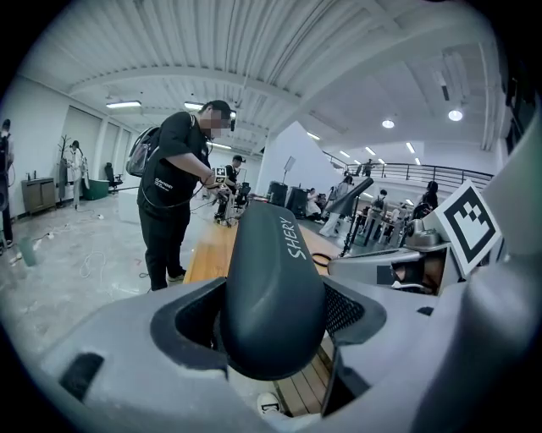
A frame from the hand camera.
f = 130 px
The depth of the spot at pixel (x=201, y=172) minus the depth of the spot at pixel (x=240, y=227) comes out to 54.0 cm.
From the lens, the spot at pixel (x=253, y=218) is about 11.6 cm away.
In camera coordinates, the spot at pixel (x=180, y=148) has a depth of 54.7 cm.
Depth comparison of the spot at pixel (x=199, y=293) and the spot at pixel (x=285, y=135): the farther is the spot at pixel (x=285, y=135).
The spot at pixel (x=214, y=287) lies at roughly 7.4 cm from the camera.
